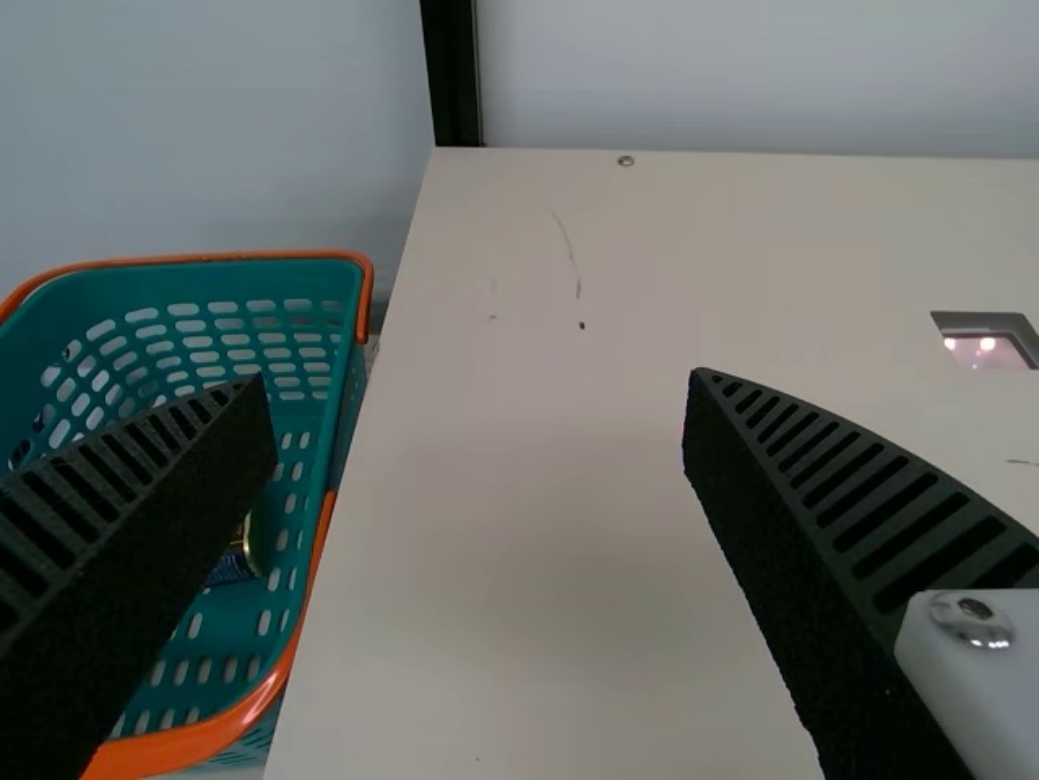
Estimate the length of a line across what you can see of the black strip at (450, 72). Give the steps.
Real size: about 4.0 cm
Edge pixels: (428, 74), (478, 71)
Apparent size = sqrt((478 - 428)^2 + (74 - 71)^2) = 50 px
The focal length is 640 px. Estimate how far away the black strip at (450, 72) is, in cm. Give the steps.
Distance from the camera = focal length * real size / apparent size = 640 * 4.0 / 50 = 51.2 cm
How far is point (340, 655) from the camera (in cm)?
27.7
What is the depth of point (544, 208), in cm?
49.1
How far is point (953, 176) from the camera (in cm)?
52.1
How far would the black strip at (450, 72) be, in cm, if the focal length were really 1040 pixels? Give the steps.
Distance from the camera = focal length * real size / apparent size = 1040 * 4.0 / 50 = 83.2 cm
